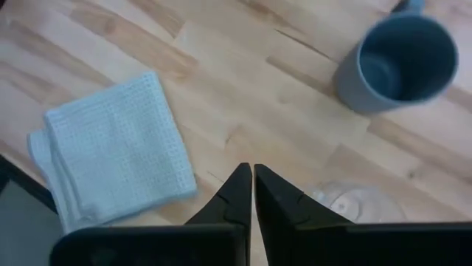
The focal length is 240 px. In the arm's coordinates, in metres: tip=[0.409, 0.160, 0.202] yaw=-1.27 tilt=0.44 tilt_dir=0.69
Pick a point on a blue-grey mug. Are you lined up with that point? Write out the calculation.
Blue-grey mug: pixel (402, 63)
Where the gripper would land: (270, 152)
Offset right in the image ≈ 0.152 m
Offset up in the image ≈ 0.106 m
Image right, in the arm's axes = (cos(yaw), sin(yaw)) = (cos(-1.27), sin(-1.27)) = (0.296, -0.955)
Image up, in the arm's axes = (-sin(yaw), cos(yaw)) = (0.955, 0.296)
Move = offset right × image right + offset up × image up = 0.152 × (0.296, -0.955) + 0.106 × (0.955, 0.296) = (0.146, -0.114) m
New position = tip + move = (0.409, 0.160) + (0.146, -0.114) = (0.555, 0.046) m
Distance to move = √(0.146² + (-0.114)²) = 0.185 m
Lined up (within 0.02 m)? 0.185 ≥ 0.02, so no
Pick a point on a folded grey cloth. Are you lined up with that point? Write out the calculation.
Folded grey cloth: pixel (111, 155)
Where the gripper would land: (270, 152)
Offset right in the image ≈ -0.212 m
Offset up in the image ≈ -0.005 m
Image right, in the arm's axes = (cos(yaw), sin(yaw)) = (cos(-1.27), sin(-1.27)) = (0.296, -0.955)
Image up, in the arm's axes = (-sin(yaw), cos(yaw)) = (0.955, 0.296)
Move = offset right × image right + offset up × image up = -0.212 × (0.296, -0.955) + (-0.005) × (0.955, 0.296) = (-0.068, 0.201) m
New position = tip + move = (0.409, 0.160) + (-0.068, 0.201) = (0.341, 0.361) m
Distance to move = √((-0.068)² + 0.201²) = 0.212 m
Lined up (within 0.02 m)? 0.212 ≥ 0.02, so no
